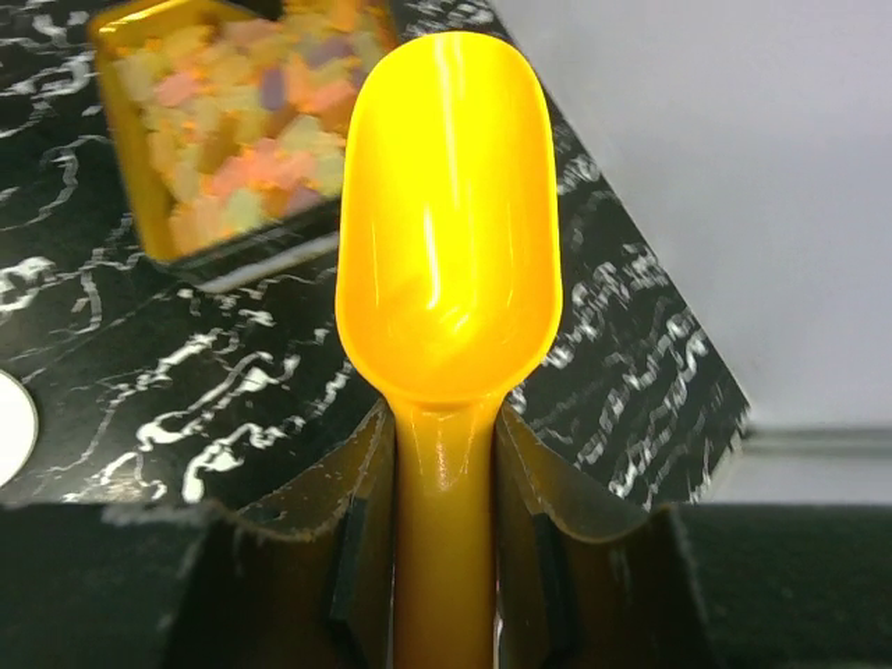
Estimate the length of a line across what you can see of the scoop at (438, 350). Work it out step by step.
Physical size ≈ 5.0 cm
Edges: (346, 350), (547, 350)
Size in the image = 547 - 346 = 201 px
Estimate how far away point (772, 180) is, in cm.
51.3
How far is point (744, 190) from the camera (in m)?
0.54
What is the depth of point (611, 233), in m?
0.62
